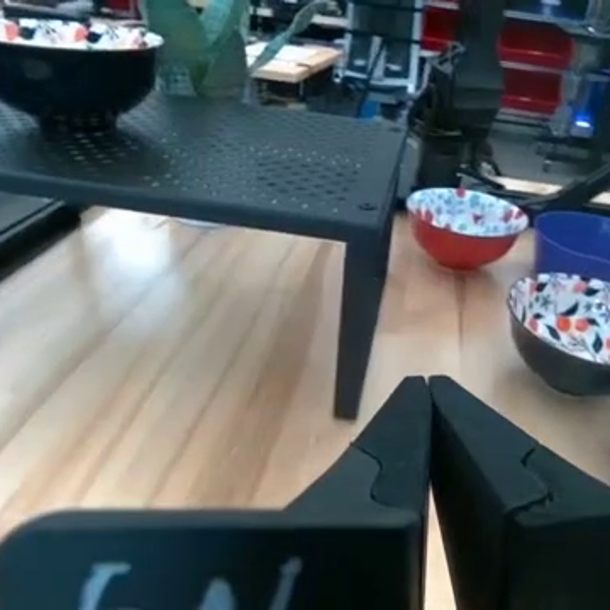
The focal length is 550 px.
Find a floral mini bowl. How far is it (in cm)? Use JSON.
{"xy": [465, 236], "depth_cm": 48.3}
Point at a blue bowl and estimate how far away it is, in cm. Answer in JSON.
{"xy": [582, 236], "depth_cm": 56.4}
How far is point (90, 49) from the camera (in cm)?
30.7
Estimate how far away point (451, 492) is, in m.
0.084
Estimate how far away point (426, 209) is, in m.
0.564
